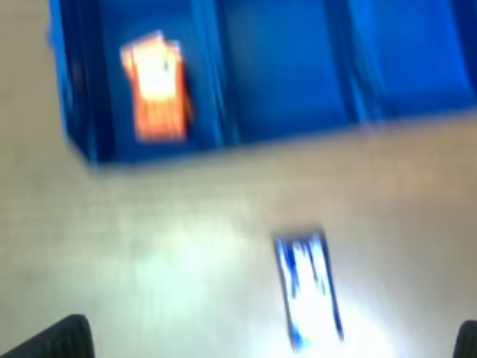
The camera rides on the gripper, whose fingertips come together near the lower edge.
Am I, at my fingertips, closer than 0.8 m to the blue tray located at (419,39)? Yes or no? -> Yes.
